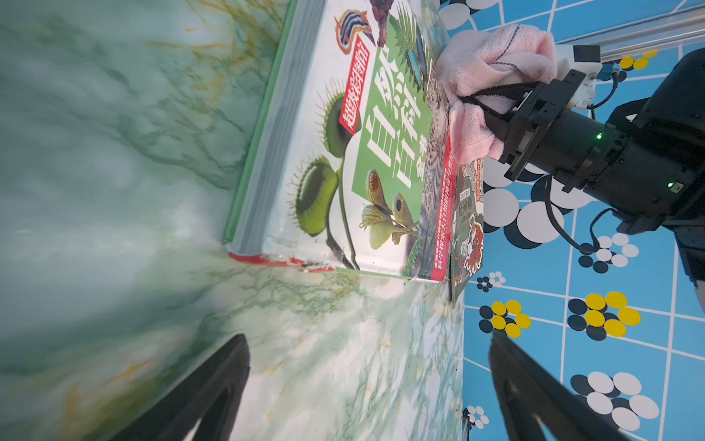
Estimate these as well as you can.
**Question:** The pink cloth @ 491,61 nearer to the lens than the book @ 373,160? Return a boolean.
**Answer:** false

